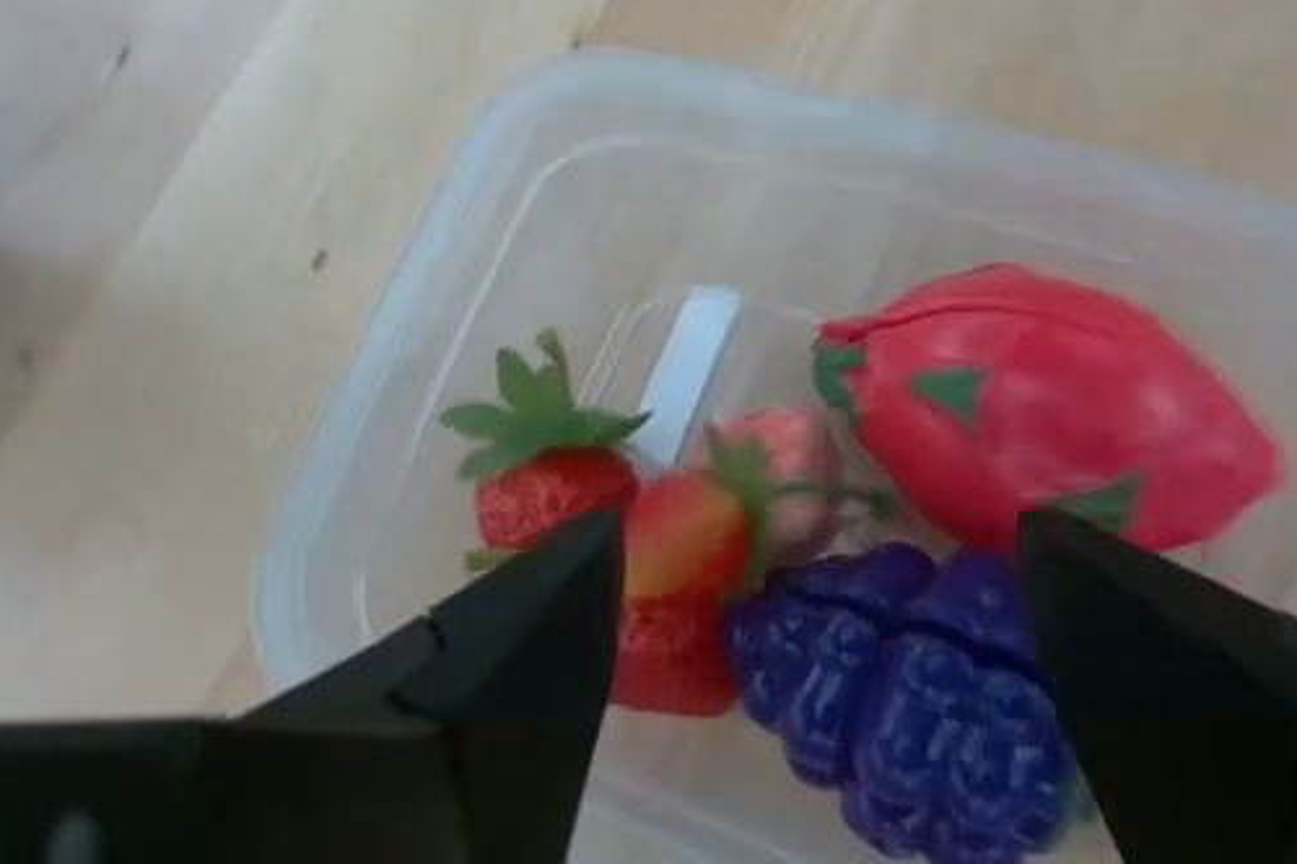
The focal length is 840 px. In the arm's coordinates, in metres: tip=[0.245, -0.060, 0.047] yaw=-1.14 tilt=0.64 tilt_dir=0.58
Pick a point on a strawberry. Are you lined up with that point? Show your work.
Strawberry: pixel (551, 473)
Spot straight below the gripper: (833, 569)
Gap right in the image: about -0.050 m
Gap up in the image: about 0.018 m
Image right, in the arm's axes = (cos(yaw), sin(yaw)) = (cos(-1.14), sin(-1.14)) = (0.418, -0.909)
Image up, in the arm's axes = (-sin(yaw), cos(yaw)) = (0.909, 0.418)
Move = gap right * image right + gap up * image up = -0.050 * (0.418, -0.909) + 0.018 * (0.909, 0.418) = (-0.005, 0.053) m
New position = tip + move = (0.245, -0.060) + (-0.005, 0.053) = (0.240, -0.007) m
Length of the move = sqrt((-0.005)^2 + 0.053^2) = 0.053 m
Lined up (within 0.02 m)? 0.053 >= 0.02, so no
